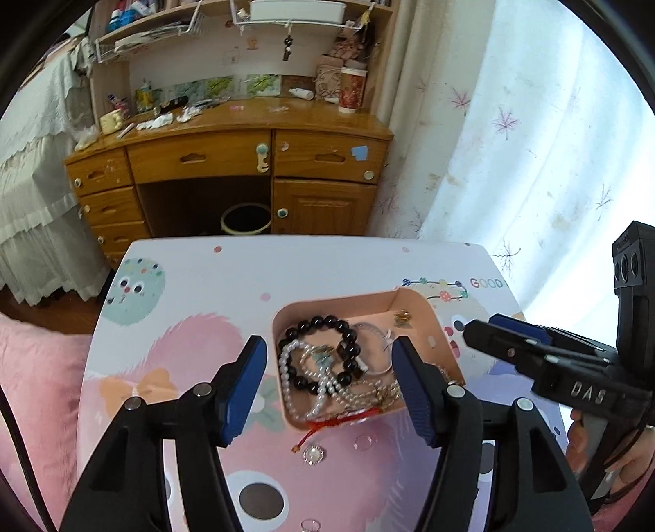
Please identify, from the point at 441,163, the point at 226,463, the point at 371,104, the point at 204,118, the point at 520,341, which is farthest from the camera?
the point at 371,104

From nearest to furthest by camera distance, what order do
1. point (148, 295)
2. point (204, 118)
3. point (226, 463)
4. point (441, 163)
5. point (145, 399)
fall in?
point (226, 463), point (145, 399), point (148, 295), point (441, 163), point (204, 118)

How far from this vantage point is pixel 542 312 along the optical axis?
302 millimetres

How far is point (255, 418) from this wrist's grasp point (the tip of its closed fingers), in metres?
0.15

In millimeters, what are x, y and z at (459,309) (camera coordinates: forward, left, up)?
(330, -194, -47)

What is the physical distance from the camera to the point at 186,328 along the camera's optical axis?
0.851 feet

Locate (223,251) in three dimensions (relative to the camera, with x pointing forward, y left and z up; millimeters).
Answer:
(345, 150, 39)

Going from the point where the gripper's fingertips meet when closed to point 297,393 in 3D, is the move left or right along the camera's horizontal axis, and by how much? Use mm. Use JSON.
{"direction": "left", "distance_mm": 29}

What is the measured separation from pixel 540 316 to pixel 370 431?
0.34 m

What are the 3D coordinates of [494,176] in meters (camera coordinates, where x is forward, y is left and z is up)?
(0.370, -0.315, 0.189)

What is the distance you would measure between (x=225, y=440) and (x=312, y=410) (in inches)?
6.70

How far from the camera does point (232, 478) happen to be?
16.6cm

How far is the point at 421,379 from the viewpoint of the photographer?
0.08m

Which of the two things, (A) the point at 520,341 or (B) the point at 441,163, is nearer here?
(A) the point at 520,341

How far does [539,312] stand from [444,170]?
0.33m

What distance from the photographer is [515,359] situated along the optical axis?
0.11 meters

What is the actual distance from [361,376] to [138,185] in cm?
89.3

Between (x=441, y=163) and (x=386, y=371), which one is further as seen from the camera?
(x=441, y=163)

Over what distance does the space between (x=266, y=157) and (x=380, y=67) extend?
552 mm

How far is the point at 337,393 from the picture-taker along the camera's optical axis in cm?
22.6

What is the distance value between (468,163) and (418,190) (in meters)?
0.18

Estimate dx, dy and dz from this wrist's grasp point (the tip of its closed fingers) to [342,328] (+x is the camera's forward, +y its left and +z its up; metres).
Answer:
(0.122, -0.016, -0.017)

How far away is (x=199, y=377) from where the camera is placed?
0.23 metres

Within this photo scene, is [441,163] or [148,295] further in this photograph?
[441,163]

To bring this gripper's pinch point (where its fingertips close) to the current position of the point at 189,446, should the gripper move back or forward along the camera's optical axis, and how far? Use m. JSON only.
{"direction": "back", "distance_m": 0.082}

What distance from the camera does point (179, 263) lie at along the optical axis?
319 millimetres

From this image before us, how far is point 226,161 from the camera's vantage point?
64.4 centimetres
